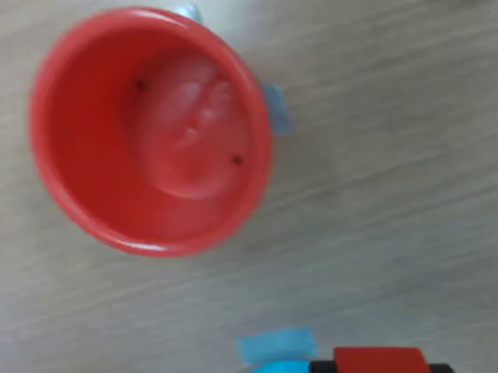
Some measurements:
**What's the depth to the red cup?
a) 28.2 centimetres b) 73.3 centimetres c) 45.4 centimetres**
a

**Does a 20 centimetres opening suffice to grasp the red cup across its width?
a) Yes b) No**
a

